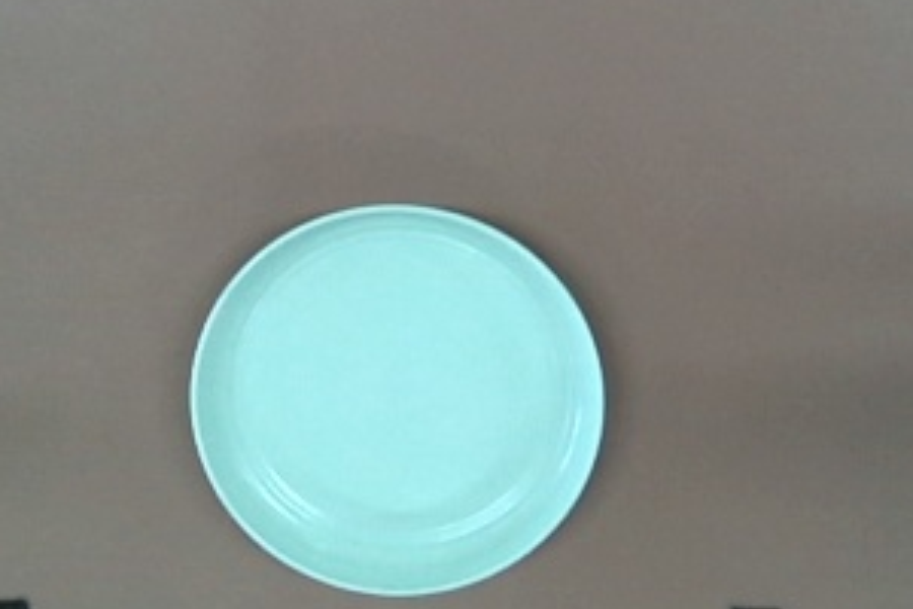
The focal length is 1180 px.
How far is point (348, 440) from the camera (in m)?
0.589
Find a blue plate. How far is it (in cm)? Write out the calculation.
Pixel: (394, 385)
Edges: (193, 400), (601, 400)
Apparent size = 601 - 193 = 408 px
True size: about 19.7 cm
Distance = focal length * true size / apparent size = 1180 * 19.7 / 408 = 57.0 cm
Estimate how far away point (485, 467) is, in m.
0.589
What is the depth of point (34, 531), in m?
0.608
